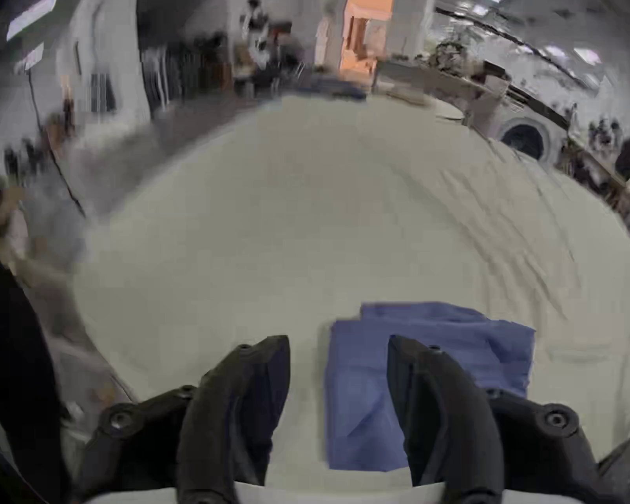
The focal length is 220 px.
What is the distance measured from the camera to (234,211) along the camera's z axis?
0.34 metres

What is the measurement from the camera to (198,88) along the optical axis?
3351 millimetres

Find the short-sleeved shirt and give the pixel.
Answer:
(364,392)

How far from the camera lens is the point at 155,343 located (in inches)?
8.39

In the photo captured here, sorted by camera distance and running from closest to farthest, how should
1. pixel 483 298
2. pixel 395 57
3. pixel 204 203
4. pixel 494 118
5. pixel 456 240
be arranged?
pixel 483 298 → pixel 456 240 → pixel 204 203 → pixel 494 118 → pixel 395 57

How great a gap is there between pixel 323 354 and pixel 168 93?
15.428ft

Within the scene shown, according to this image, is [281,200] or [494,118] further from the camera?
[494,118]

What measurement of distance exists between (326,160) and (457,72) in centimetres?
147.4

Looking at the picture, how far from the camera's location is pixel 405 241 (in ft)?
0.98

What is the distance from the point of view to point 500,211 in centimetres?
34.3

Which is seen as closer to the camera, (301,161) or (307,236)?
(307,236)

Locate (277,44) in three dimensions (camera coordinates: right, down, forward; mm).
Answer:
(-939, -4433, 3399)

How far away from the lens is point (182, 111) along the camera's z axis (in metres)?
2.83

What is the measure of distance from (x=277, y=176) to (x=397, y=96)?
1633 millimetres

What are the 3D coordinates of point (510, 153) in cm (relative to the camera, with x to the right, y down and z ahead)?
(72.1, -36.0, 55.4)

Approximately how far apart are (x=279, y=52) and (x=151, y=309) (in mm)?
5529

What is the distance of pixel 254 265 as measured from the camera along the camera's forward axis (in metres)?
0.28

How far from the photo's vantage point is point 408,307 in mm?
241
